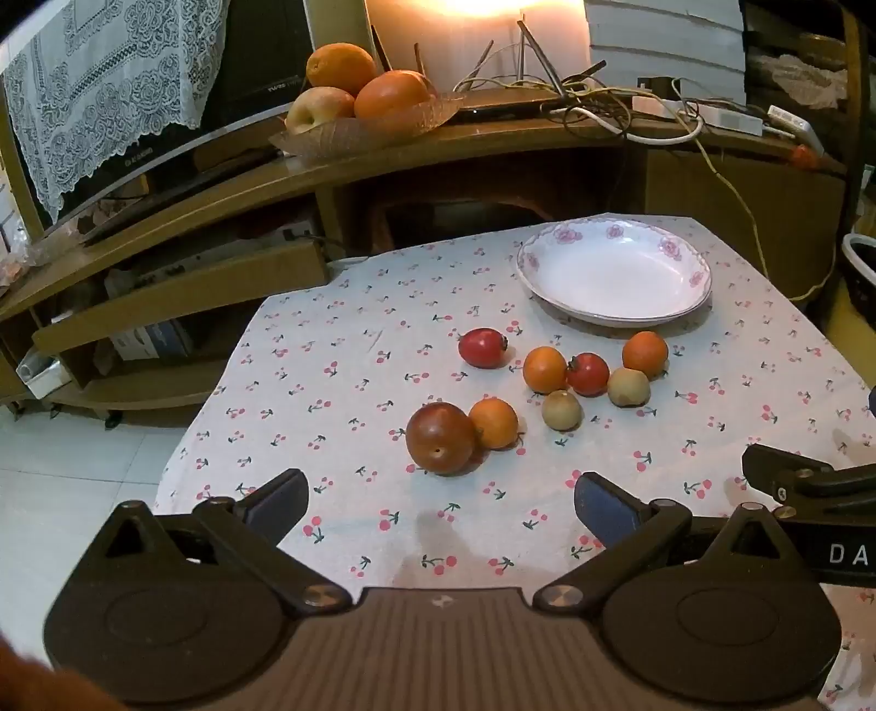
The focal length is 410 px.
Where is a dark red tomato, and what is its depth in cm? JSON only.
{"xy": [482, 347], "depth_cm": 29.6}
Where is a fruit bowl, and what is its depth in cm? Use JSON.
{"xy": [342, 137], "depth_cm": 34.9}
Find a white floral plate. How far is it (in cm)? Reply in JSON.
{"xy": [603, 270], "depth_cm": 36.2}
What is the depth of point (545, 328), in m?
0.325
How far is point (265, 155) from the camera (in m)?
0.563
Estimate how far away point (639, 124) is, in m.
0.394
